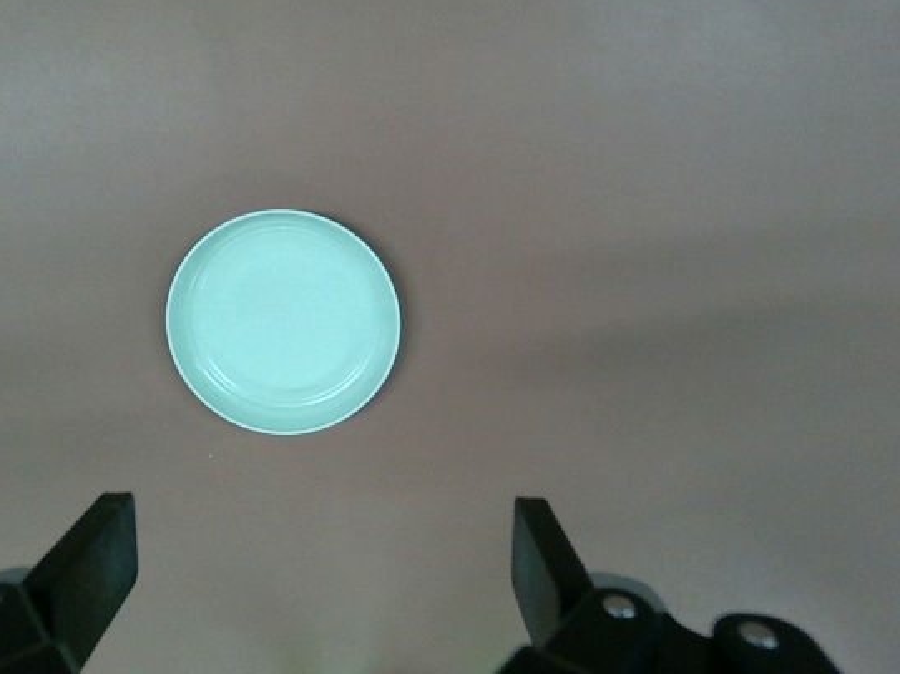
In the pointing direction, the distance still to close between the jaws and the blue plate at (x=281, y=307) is 0.402 m.
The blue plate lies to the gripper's left.
